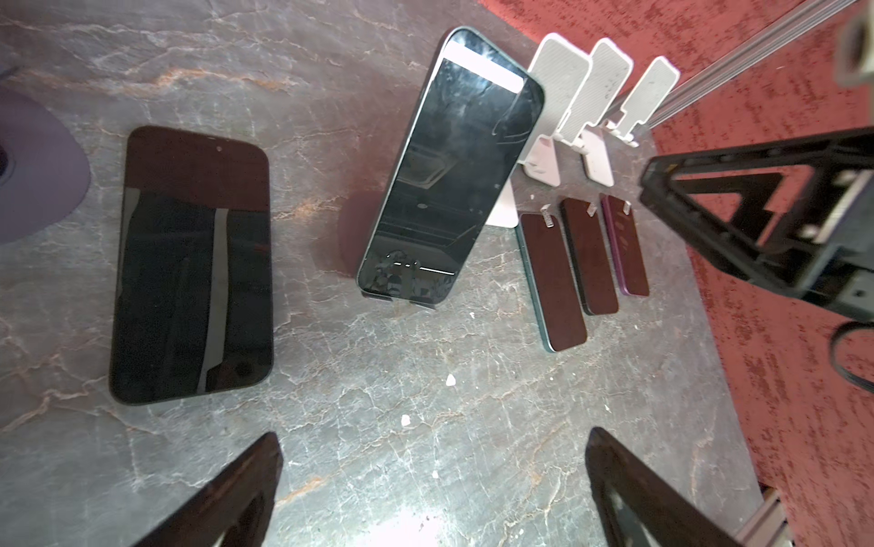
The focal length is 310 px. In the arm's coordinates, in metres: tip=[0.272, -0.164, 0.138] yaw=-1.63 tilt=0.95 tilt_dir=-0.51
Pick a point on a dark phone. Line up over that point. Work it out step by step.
Dark phone: at (590, 260)
Going straight down, the gripper lands at: (325, 422)
Offset right in the picture ≈ 0.315 m
Offset up in the picture ≈ 0.166 m
Picture right, in the arm's axes = (cos(yaw), sin(yaw)) = (cos(-1.63), sin(-1.63)) = (-0.059, -0.998)
Picture up, in the arm's axes = (-sin(yaw), cos(yaw)) = (0.998, -0.059)
Move = offset right · picture right + offset up · picture up = 0.315 · (-0.059, -0.998) + 0.166 · (0.998, -0.059) = (0.147, -0.324) m
New position = tip + move = (0.272, -0.164) + (0.147, -0.324) = (0.419, -0.488) m
Distance to move = √(0.147² + (-0.324)²) = 0.356 m
Lined up to begin with (within 0.02 m)? 0.356 ≥ 0.02, so no
